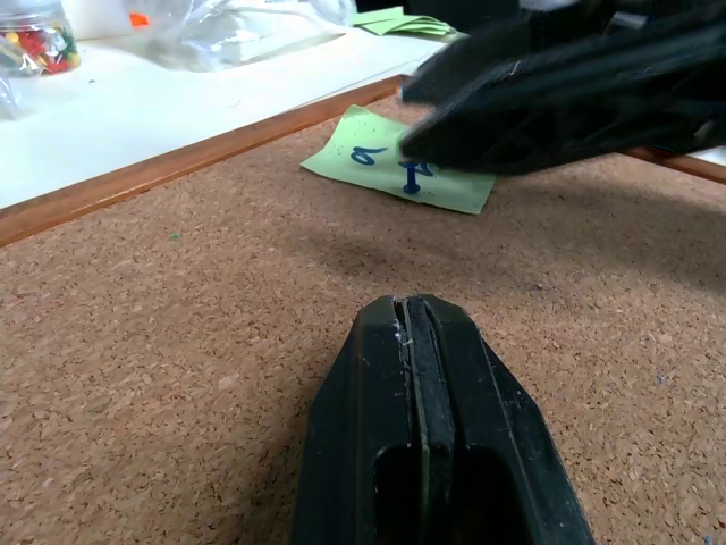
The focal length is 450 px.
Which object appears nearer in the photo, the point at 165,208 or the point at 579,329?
the point at 579,329

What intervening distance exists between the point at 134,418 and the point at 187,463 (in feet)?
0.058

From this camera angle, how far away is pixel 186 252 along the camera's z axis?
145mm

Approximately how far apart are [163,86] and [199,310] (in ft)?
0.756

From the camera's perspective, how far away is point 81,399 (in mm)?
101

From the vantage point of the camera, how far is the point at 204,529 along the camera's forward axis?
0.271 ft

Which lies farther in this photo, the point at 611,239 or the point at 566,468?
the point at 611,239

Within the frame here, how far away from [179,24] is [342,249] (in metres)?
0.268

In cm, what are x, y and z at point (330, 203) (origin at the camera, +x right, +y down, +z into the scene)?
(-1.3, -2.8, 17.4)

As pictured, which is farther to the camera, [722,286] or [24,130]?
[24,130]

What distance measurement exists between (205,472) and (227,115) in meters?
0.219

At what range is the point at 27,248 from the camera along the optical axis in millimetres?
142

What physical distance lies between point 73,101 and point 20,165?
0.286 ft

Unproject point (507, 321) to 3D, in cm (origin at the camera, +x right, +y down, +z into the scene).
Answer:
(4.2, 1.4, 13.0)

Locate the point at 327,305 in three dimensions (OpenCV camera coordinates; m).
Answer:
(-0.010, 0.009, 0.130)

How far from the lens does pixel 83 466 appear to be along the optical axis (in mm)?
90

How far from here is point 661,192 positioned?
0.664 feet

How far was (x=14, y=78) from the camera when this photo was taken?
0.284m

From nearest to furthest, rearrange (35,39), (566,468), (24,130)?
(566,468)
(24,130)
(35,39)

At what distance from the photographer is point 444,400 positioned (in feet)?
0.209

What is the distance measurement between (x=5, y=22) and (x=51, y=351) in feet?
0.940

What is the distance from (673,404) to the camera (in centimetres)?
11.1

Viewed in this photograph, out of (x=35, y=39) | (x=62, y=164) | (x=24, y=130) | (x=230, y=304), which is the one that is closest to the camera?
(x=230, y=304)
